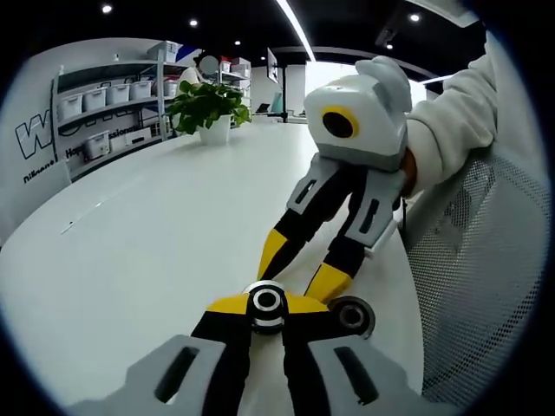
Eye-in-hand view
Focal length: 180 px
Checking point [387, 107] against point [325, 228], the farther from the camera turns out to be point [325, 228].
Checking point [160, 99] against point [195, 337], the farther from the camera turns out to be point [160, 99].
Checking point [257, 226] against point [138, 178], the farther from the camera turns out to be point [138, 178].
